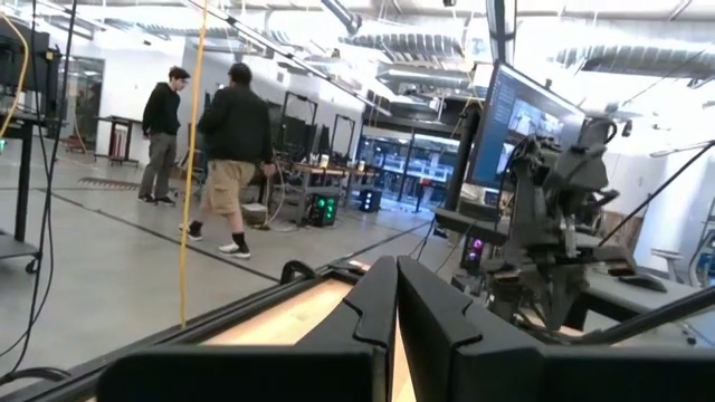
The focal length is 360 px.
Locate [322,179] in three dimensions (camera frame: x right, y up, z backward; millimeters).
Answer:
(-553, 369, -5260)

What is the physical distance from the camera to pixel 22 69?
6.274ft

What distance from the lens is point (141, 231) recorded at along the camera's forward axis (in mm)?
3386

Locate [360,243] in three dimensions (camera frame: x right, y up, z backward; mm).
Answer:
(-2, -483, -4461)

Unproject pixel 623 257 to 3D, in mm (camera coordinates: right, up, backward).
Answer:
(313, -63, -426)

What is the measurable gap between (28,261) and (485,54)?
195.67 inches

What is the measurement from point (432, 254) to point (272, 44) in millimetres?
3781

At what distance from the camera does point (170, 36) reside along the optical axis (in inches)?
206.60

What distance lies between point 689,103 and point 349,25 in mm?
4370

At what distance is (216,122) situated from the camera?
8.934ft

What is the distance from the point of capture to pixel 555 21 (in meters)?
3.928

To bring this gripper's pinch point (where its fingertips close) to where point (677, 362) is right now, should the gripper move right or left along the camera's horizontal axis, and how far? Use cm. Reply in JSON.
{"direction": "right", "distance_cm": 2.1}

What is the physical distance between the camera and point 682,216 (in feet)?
13.125

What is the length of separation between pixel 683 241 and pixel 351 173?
4171 millimetres

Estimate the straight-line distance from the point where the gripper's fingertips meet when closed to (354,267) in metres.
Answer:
0.755

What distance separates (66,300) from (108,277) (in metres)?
0.367

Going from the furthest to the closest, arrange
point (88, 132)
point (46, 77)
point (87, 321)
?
point (88, 132) → point (46, 77) → point (87, 321)

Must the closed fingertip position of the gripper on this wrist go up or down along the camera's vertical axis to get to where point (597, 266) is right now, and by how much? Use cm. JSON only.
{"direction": "down", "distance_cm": 6.0}

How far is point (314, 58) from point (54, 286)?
4.513 metres

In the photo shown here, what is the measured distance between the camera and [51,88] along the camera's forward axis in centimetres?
205.9

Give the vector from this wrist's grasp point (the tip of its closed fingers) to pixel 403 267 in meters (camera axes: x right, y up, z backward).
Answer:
(0.001, 0.002, 0.013)

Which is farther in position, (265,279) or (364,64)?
(364,64)

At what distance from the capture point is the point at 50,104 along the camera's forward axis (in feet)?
6.801

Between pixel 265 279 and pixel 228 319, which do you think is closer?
pixel 228 319

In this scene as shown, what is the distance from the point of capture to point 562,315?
45.7cm

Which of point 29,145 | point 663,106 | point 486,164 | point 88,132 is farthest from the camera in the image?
point 88,132
